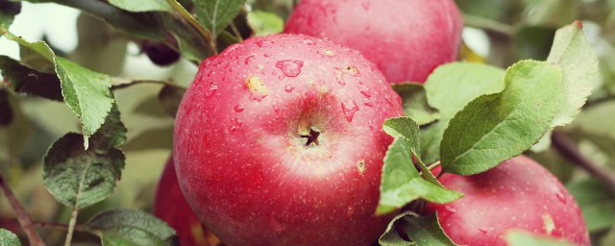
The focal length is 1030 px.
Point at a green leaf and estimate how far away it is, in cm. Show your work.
Location: (504, 119)
Endpoints: (443, 170), (560, 71)
Size in pixels = sqrt((560 - 443)^2 + (170 - 71)^2) = 153 px
Real size ≈ 5.4 cm
Depth = focal length * real size / size in pixels = 1030 * 5.4 / 153 = 36.4 cm
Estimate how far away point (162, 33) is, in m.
0.414
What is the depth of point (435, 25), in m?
0.419
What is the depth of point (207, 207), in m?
0.356
